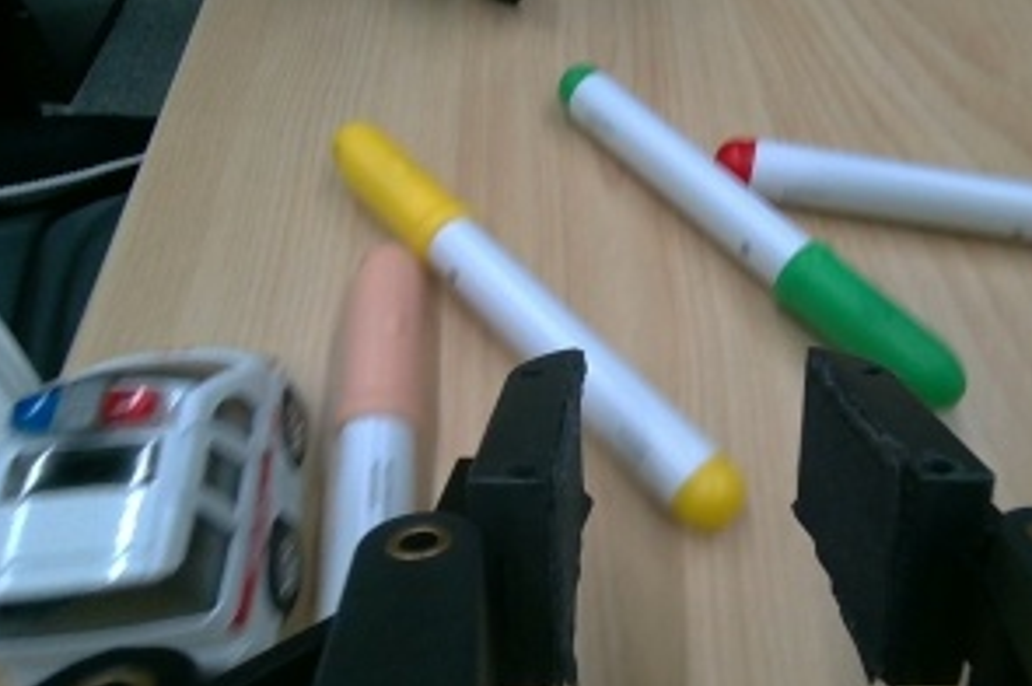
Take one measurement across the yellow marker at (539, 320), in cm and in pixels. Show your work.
Physical size ≈ 1.4 cm
Endpoints: (512, 348), (559, 301)
Apparent size = √((559 - 512)² + (348 - 301)²) = 66 px
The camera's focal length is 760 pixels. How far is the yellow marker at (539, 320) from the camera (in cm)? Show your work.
Depth = focal length · physical size / apparent size = 760 · 1.4 / 66 = 16.1 cm
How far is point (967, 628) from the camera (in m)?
0.08
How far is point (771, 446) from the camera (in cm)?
16.3
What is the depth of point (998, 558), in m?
0.07
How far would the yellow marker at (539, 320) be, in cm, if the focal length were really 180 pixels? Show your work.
Depth = focal length · physical size / apparent size = 180 · 1.4 / 66 = 3.8 cm
